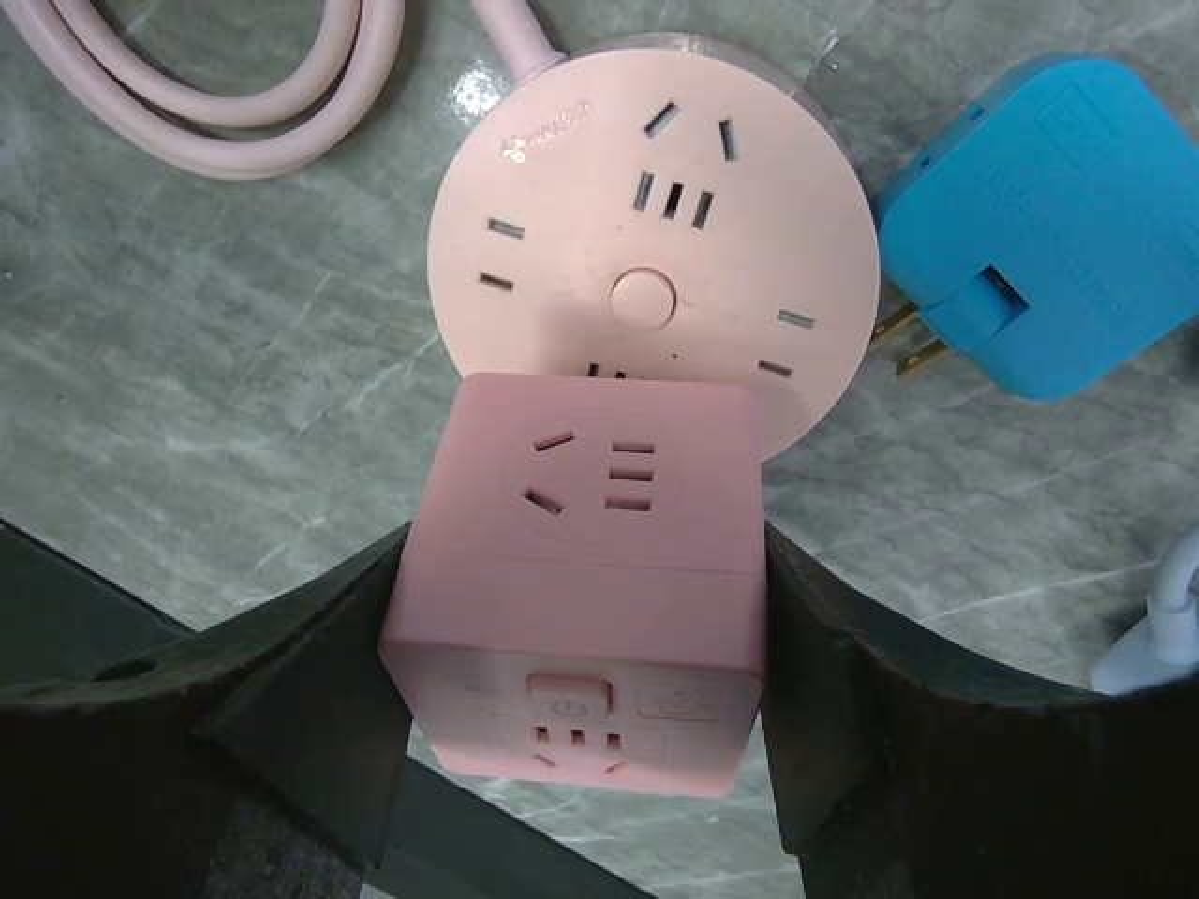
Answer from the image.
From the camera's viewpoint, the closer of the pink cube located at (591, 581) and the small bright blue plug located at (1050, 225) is the pink cube.
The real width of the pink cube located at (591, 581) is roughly 5.7 centimetres.
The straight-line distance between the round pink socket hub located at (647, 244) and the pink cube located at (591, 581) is 7.8 centimetres.
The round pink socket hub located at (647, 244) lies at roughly 15.6 centimetres from the camera.
